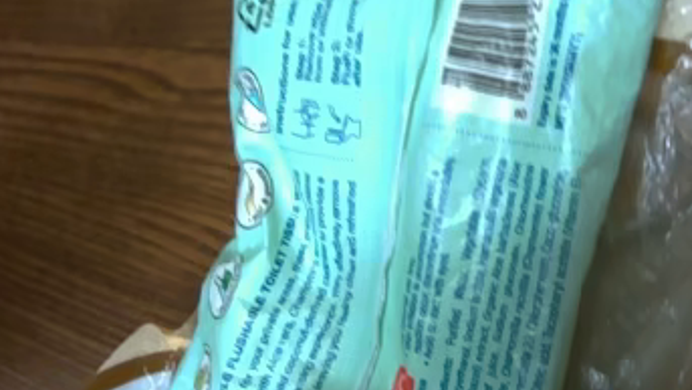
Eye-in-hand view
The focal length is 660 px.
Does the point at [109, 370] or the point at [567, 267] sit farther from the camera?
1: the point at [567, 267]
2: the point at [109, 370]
2
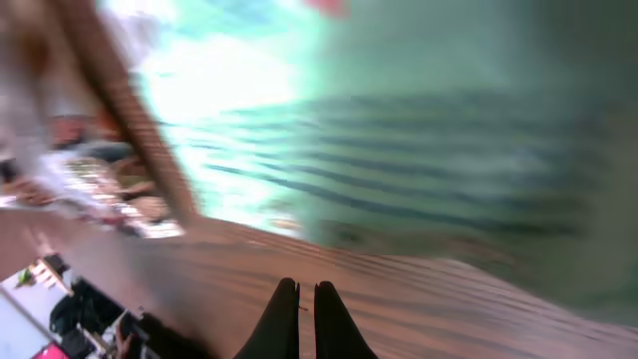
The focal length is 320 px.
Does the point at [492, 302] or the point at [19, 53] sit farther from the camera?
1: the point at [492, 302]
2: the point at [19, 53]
2
